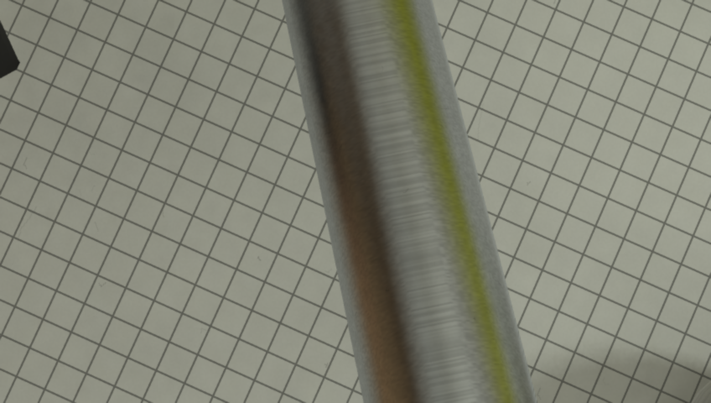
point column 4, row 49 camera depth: 20.7 in
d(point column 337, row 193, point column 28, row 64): 9.1 in
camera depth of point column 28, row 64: 25.6 in
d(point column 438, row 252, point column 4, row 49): 6.4 in
